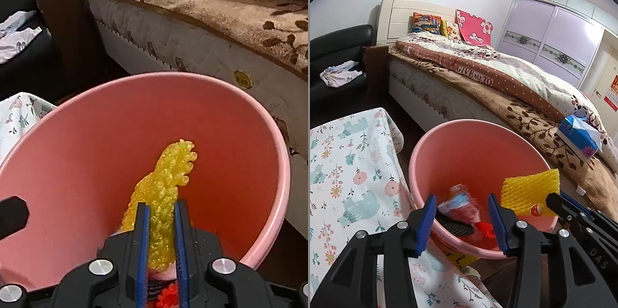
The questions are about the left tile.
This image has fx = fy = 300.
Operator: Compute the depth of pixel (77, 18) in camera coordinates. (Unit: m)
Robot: 1.142 meters
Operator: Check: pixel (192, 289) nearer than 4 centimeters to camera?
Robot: no
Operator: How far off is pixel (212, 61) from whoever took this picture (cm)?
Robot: 52.7 centimeters
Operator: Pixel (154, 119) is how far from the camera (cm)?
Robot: 28.3 centimeters
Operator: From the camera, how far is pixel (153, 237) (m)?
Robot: 0.115 meters
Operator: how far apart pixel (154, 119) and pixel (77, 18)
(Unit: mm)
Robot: 1068 millimeters
